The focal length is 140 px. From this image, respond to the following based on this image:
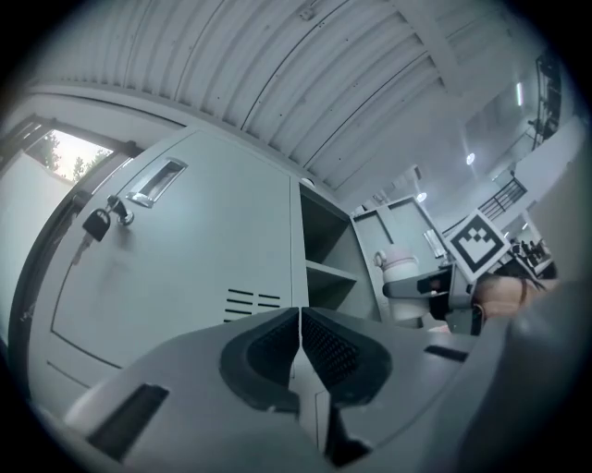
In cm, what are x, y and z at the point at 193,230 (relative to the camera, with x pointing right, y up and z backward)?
(-12.6, 0.9, -14.7)

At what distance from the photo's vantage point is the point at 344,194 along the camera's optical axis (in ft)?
4.958

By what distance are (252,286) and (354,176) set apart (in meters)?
1.643

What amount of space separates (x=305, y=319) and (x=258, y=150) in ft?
4.309

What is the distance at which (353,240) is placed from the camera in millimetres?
481

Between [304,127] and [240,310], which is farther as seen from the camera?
[304,127]

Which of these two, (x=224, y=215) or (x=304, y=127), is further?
(x=304, y=127)

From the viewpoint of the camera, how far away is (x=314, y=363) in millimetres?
84

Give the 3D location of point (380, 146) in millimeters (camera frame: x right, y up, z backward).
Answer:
(857, 951, -1177)

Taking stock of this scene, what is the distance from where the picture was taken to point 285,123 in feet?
3.472

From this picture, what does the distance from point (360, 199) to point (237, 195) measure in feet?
4.985

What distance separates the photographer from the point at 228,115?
3.073ft

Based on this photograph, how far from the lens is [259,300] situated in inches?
6.11

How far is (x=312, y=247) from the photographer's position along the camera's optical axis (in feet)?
2.127

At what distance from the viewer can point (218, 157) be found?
0.235 metres

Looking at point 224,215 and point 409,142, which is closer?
point 224,215

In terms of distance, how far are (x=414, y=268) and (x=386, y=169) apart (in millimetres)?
1384

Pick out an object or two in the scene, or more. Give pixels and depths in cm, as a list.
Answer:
- closed locker door (186,269): 12.2 cm
